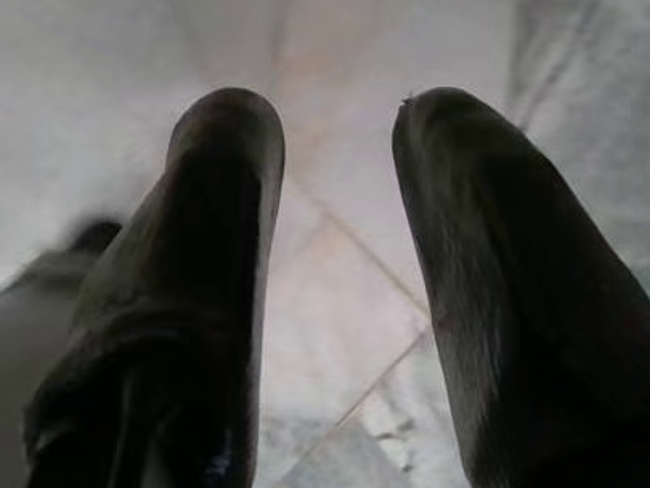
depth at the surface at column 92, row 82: 59.7cm
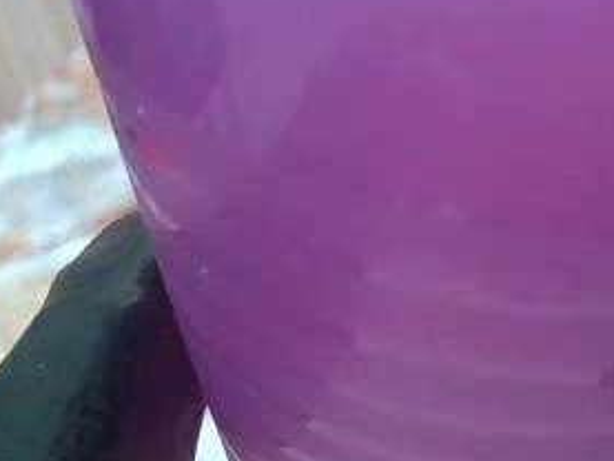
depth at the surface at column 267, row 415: 7.3cm
